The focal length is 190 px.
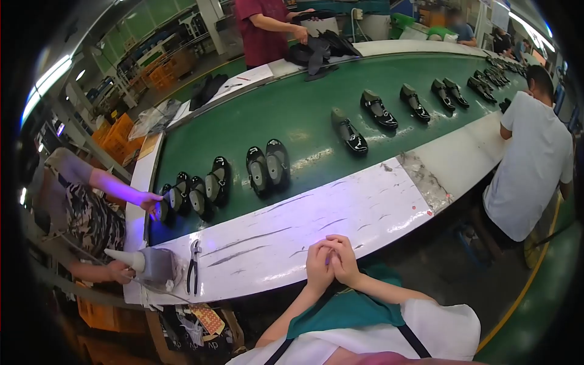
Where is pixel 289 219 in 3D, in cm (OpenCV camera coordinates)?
(-4.5, 11.6, 53.7)

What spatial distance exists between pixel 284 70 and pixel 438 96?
98.6cm

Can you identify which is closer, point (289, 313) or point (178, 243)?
point (289, 313)

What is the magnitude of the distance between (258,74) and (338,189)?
1.00 m

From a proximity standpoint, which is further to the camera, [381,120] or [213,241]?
[381,120]

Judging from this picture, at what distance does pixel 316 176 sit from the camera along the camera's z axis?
669 mm

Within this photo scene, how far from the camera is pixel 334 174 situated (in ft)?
2.15

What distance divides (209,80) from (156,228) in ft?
3.40

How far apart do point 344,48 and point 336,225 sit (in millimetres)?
1185

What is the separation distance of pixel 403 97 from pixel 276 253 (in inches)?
35.95

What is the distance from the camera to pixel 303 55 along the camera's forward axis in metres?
1.09

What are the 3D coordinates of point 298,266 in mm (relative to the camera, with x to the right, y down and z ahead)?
(-17, 232, 465)

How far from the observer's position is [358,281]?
38.4 centimetres

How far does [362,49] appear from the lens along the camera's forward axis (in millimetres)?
1125

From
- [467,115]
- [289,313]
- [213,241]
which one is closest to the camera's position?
[289,313]

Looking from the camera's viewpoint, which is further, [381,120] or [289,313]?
[381,120]

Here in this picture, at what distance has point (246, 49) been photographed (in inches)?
44.41

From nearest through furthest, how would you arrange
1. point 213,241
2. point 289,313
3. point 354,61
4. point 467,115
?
point 289,313 → point 213,241 → point 467,115 → point 354,61

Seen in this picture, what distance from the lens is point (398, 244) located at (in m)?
1.01

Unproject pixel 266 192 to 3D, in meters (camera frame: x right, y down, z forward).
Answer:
(-0.135, 0.045, 0.663)

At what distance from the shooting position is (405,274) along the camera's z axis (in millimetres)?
1027

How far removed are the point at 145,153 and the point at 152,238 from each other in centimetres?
70.4

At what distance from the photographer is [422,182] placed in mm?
521
